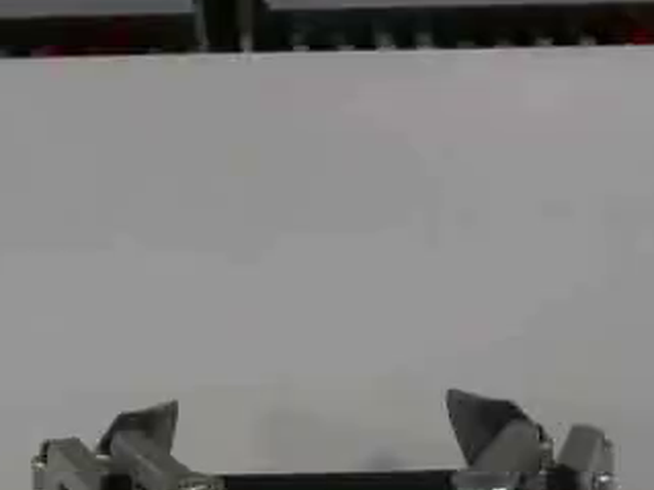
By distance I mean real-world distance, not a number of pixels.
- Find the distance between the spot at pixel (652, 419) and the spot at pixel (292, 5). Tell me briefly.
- About 900 mm apart.
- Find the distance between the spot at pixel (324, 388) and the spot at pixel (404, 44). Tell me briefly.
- About 1045 mm apart.
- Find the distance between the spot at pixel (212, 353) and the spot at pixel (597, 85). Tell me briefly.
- About 401 mm apart.
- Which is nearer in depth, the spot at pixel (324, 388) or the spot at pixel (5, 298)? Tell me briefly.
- The spot at pixel (324, 388).
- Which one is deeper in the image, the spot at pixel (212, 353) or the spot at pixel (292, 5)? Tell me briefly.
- Farther: the spot at pixel (292, 5)
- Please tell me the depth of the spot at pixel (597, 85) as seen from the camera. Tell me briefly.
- 544 mm from the camera.
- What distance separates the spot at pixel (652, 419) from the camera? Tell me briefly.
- About 266 mm from the camera.
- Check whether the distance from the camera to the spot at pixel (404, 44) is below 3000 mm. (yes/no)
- yes
